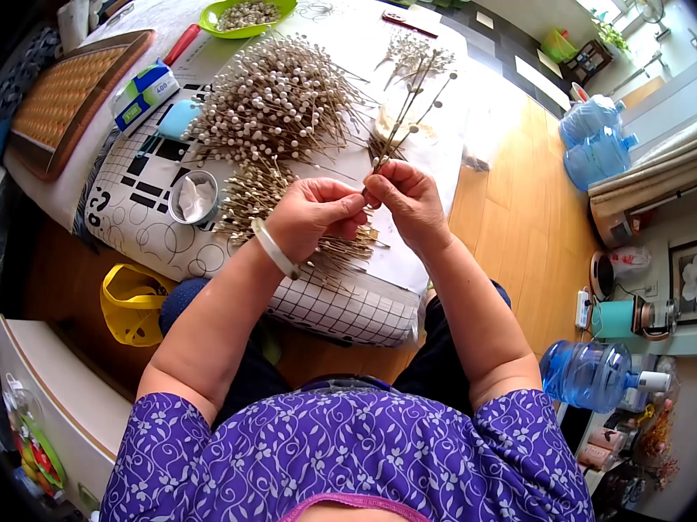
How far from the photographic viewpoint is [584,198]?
992 mm

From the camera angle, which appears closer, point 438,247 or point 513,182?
point 438,247

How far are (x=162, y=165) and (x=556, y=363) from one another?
131.3 cm

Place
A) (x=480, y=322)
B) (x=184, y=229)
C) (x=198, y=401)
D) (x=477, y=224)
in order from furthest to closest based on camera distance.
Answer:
(x=477, y=224) > (x=184, y=229) > (x=480, y=322) > (x=198, y=401)

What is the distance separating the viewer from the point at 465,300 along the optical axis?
28.0 centimetres

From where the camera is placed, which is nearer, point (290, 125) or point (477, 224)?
point (290, 125)

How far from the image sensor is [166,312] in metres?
0.280

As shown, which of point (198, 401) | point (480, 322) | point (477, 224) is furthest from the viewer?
point (477, 224)

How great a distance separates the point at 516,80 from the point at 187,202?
1823mm

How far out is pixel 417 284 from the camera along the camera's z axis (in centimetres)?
40.8

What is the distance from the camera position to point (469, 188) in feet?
2.962

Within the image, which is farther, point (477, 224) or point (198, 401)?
point (477, 224)

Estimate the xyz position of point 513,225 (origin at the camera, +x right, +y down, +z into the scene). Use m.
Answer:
(0.652, -0.142, 0.911)

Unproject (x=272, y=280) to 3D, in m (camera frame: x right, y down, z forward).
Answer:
(-0.080, 0.021, 0.274)

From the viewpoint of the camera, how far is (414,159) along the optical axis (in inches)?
16.86

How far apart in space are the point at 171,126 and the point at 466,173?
95.1 cm

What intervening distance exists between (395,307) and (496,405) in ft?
0.694

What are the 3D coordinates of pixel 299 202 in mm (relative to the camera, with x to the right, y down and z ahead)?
(-48, -57, 255)

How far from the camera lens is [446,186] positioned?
0.434 metres

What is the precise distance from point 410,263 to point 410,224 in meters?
0.142

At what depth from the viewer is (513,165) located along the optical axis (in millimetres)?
952

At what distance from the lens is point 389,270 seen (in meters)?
0.395

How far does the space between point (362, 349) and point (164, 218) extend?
61.2 centimetres
